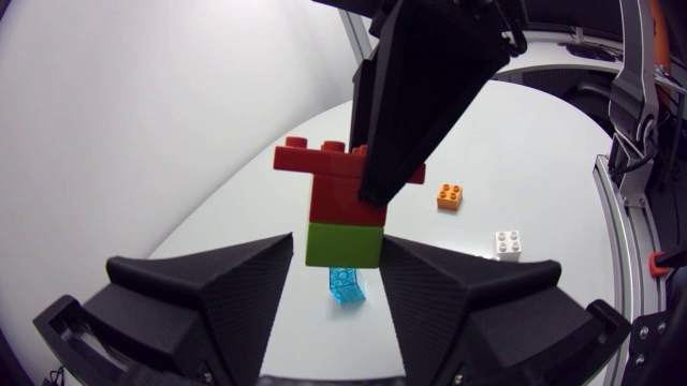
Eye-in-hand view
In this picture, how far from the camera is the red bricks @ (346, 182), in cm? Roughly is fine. Roughly 10 cm.
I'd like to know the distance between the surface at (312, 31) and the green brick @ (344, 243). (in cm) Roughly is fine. Roughly 106 cm.
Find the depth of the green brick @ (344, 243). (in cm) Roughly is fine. Roughly 10 cm.
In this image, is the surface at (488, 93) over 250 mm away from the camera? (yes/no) Yes.
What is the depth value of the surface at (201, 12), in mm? Roughly 548 mm.
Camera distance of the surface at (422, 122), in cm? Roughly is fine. Roughly 9 cm.
